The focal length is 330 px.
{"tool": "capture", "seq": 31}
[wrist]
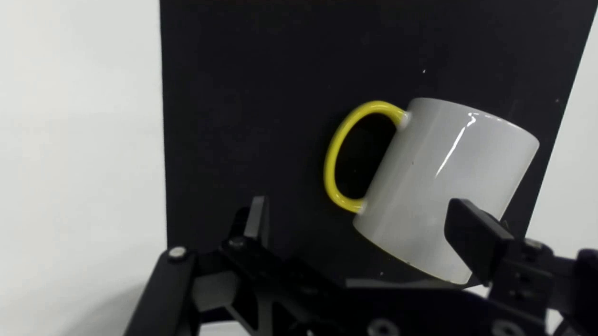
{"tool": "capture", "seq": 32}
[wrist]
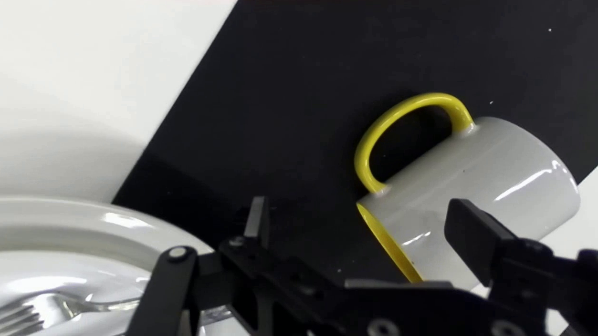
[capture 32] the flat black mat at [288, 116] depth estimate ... 19 cm
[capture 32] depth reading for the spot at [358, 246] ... 26 cm
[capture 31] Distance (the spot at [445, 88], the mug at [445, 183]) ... 10 cm
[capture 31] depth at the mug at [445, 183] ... 19 cm
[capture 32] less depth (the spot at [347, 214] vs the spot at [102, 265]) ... the spot at [102, 265]
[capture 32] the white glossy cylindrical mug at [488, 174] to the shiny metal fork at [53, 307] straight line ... 25 cm
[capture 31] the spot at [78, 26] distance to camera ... 16 cm
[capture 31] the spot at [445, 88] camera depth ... 26 cm
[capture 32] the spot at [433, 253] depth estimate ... 18 cm
